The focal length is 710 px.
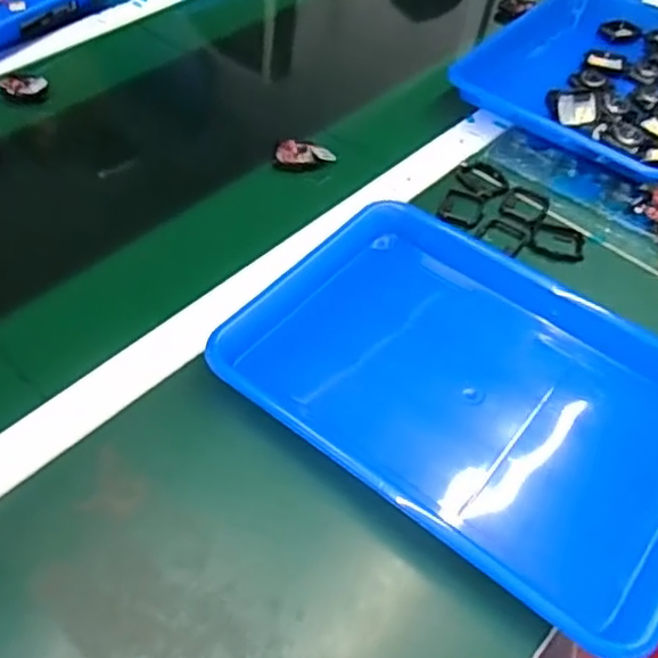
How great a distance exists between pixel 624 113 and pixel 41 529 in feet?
2.21

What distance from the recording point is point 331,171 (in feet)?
2.32

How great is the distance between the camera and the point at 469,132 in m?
0.76

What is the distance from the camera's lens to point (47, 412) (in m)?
0.47

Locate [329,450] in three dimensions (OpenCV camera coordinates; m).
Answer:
(-0.002, 0.082, 0.477)

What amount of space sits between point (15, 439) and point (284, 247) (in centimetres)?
27.2

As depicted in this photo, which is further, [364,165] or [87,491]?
[364,165]

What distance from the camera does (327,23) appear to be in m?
2.26

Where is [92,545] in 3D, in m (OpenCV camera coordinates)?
(-0.147, 0.135, 0.420)

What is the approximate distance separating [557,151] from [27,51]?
0.58 meters

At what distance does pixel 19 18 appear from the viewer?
79.4 centimetres

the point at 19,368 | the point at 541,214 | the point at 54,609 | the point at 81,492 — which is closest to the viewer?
the point at 54,609

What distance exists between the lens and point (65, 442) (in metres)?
0.46

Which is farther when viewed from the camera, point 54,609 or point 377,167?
point 377,167

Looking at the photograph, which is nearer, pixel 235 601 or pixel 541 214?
pixel 235 601

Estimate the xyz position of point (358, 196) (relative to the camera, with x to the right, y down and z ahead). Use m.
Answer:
(0.024, -0.123, 0.674)

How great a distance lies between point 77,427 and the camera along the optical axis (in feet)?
1.54

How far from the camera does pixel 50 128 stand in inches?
48.08

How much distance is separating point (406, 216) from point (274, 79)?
74.30 inches

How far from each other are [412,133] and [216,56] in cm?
171.8

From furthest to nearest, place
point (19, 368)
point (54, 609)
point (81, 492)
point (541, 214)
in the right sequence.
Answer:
point (541, 214) → point (19, 368) → point (81, 492) → point (54, 609)

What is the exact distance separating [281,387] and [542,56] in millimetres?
622

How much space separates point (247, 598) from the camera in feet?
1.37
